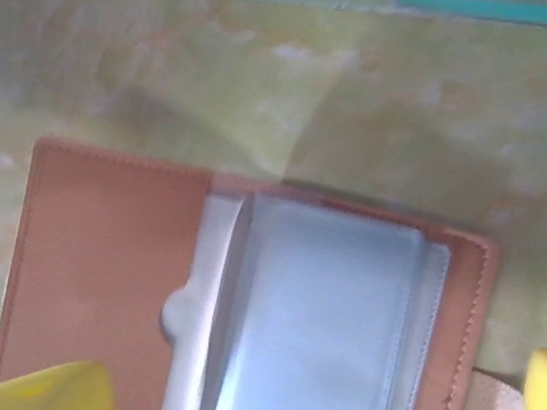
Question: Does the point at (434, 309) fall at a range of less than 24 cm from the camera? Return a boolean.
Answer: true

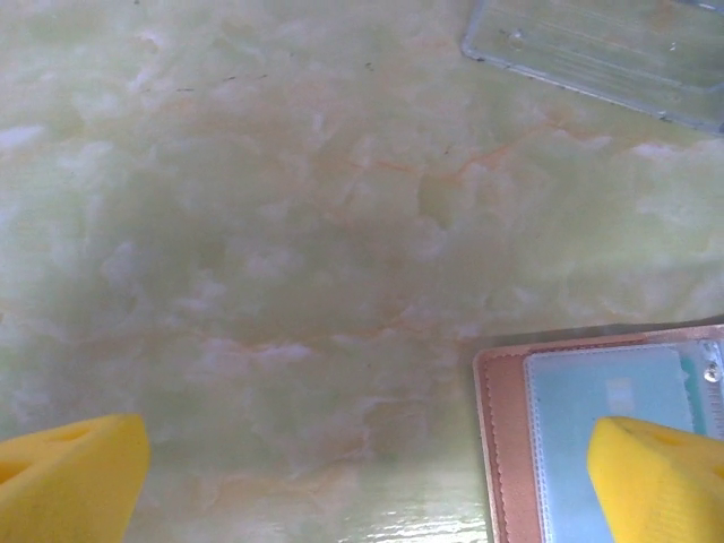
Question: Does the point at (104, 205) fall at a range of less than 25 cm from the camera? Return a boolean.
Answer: true

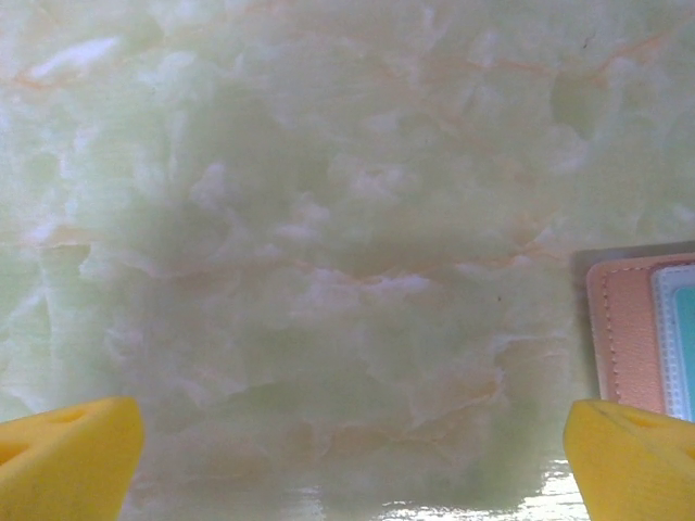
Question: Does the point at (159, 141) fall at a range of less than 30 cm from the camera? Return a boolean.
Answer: true

